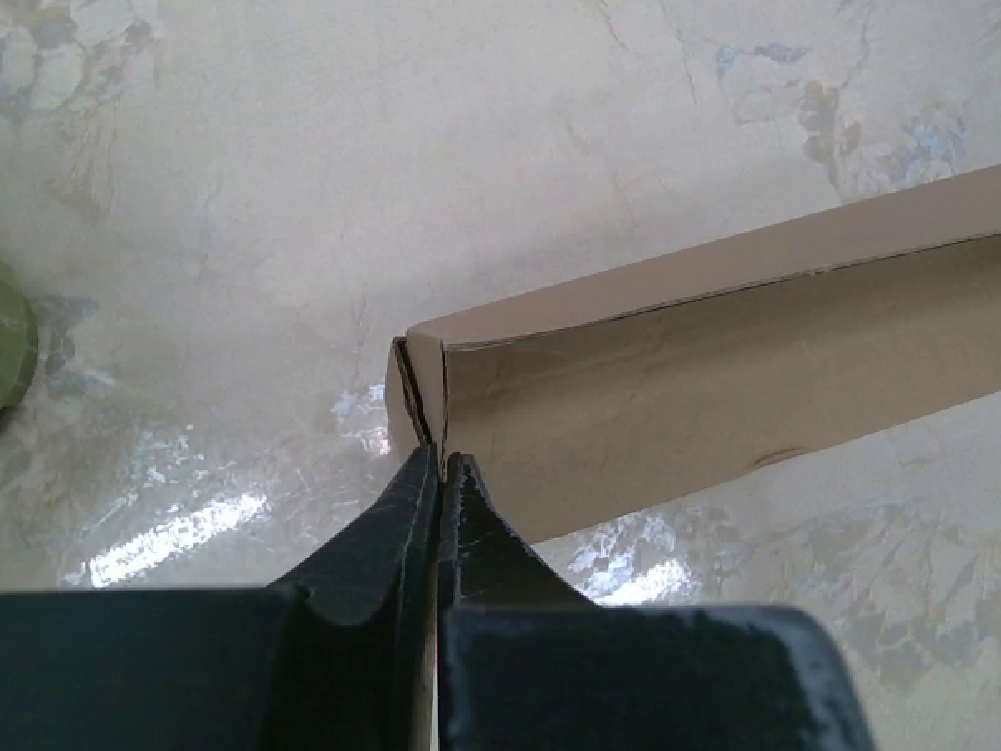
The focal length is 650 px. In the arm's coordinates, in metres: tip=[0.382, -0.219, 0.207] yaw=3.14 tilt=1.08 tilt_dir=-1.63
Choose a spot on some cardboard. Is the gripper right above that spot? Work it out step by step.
Cardboard: pixel (756, 368)
Where the gripper would land: (421, 490)
Error right in the picture ~ 0.089 m
Error up in the picture ~ 0.029 m
Picture right, in the arm's axes = (cos(yaw), sin(yaw)) = (cos(3.14), sin(3.14)) = (-1.000, 0.002)
Picture up, in the arm's axes = (-sin(yaw), cos(yaw)) = (-0.002, -1.000)
Move = error right * picture right + error up * picture up = 0.089 * (-1.000, 0.002) + 0.029 * (-0.002, -1.000) = (-0.089, -0.029) m
Goal = tip + move = (0.382, -0.219) + (-0.089, -0.029) = (0.293, -0.248) m
Length of the move = sqrt((-0.089)**2 + (-0.029)**2) = 0.094 m
Lined up (within 0.02 m)? 0.094 >= 0.02, so no
